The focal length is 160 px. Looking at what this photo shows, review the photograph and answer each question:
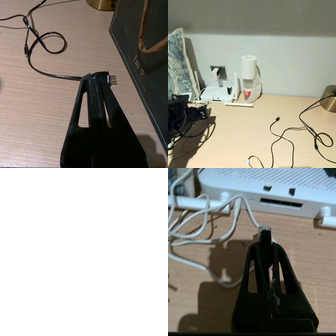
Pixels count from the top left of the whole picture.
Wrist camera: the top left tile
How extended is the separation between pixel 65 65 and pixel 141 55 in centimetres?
15.2

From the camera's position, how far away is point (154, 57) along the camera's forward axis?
25.3 cm

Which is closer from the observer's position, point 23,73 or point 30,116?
point 30,116

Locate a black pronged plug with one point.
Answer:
[109,79]

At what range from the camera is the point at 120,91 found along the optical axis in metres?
0.313

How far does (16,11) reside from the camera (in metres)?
0.426

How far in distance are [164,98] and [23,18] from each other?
0.379 meters

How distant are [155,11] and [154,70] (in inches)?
3.49

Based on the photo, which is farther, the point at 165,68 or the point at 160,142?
the point at 160,142

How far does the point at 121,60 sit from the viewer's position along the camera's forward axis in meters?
0.357

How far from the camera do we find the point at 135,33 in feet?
0.955

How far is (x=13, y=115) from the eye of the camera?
26.7 cm

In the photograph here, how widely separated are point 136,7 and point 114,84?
145mm

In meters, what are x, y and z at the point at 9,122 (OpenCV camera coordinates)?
(-0.125, 0.065, 0.260)

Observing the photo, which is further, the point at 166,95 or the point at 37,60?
the point at 37,60

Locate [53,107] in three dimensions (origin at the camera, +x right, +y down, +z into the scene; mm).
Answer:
(-56, 41, 282)

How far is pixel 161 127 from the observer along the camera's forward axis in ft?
0.846

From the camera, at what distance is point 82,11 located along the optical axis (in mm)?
446
